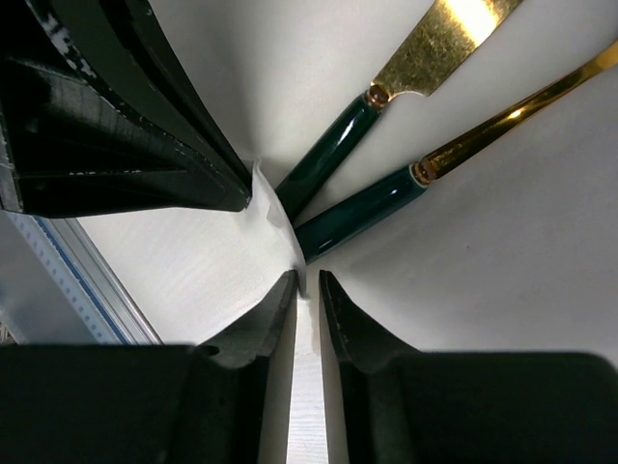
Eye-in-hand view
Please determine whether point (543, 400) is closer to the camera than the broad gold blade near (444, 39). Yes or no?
Yes
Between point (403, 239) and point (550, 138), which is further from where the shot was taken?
Point (403, 239)
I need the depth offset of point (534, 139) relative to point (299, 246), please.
-54 mm
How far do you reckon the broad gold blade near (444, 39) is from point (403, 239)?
64 mm
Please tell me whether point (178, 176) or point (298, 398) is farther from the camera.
Point (298, 398)
